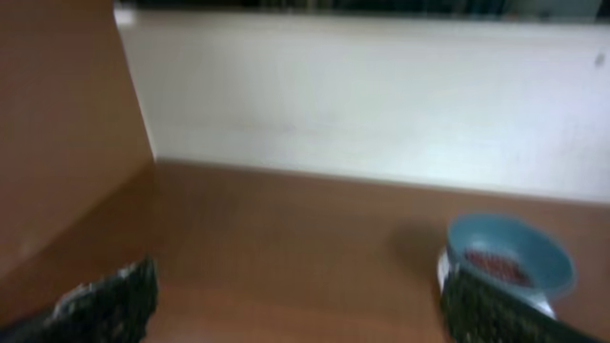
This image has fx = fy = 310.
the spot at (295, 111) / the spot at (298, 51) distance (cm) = 14
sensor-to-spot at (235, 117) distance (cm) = 82
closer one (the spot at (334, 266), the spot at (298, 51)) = spot at (334, 266)
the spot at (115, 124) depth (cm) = 75
